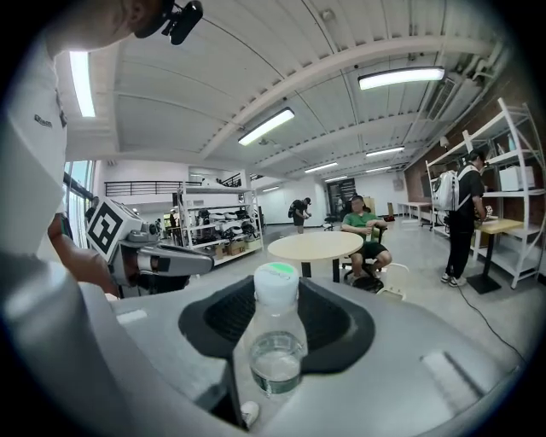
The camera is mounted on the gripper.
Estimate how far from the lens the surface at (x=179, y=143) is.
216.8 centimeters
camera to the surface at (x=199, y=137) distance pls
218.9 centimeters
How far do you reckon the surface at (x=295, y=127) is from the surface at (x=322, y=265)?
288.1 centimeters
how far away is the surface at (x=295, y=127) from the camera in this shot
242.0 centimeters
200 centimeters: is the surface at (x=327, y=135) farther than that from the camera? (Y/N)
Y
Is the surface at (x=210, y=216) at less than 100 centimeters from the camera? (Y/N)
N
